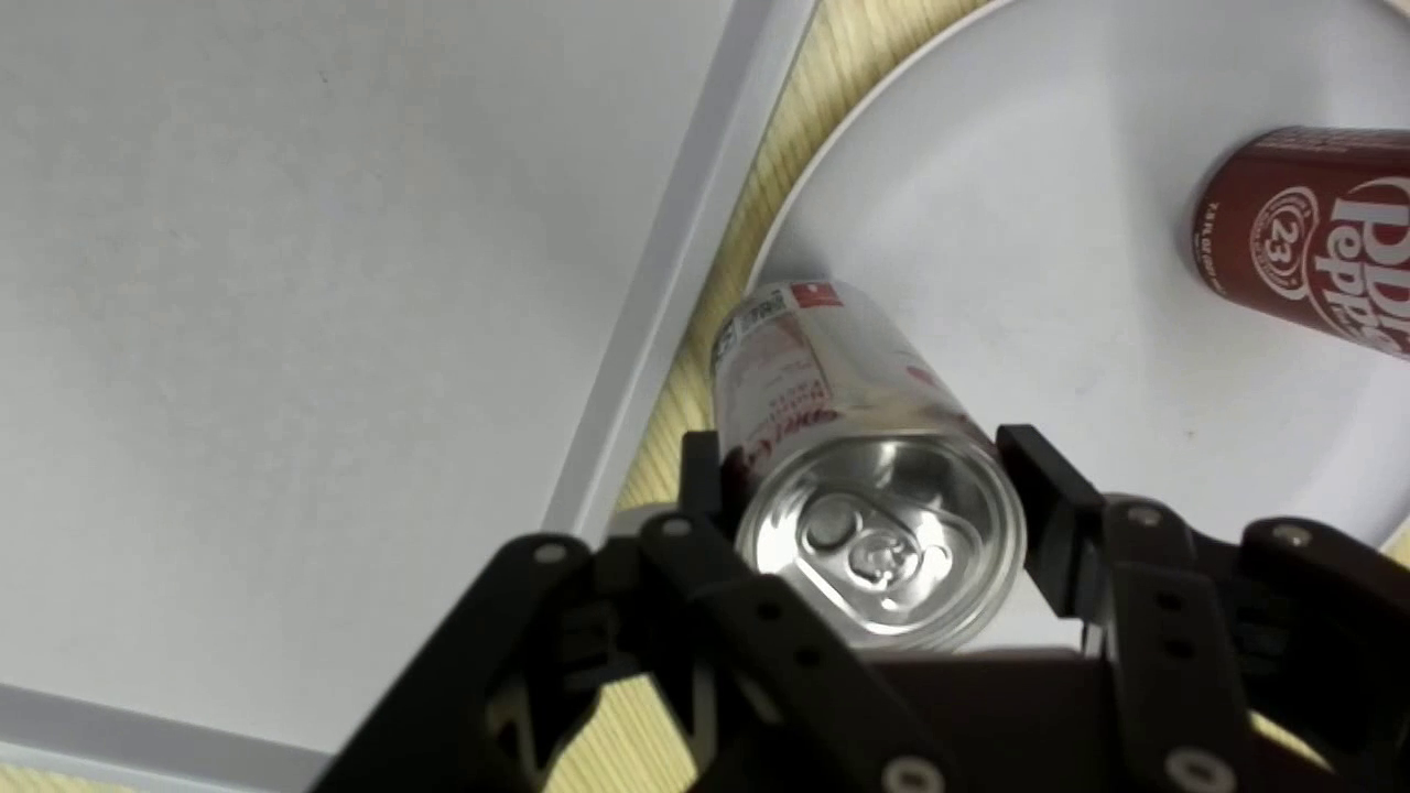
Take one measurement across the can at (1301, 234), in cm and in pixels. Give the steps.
Physical size ~ 5.9 cm
Edge pixels: (1301, 127), (1301, 324)
Size in the image = 324 - 127 = 197 px
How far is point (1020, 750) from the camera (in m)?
0.080
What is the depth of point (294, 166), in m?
0.236
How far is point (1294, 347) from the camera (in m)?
0.280
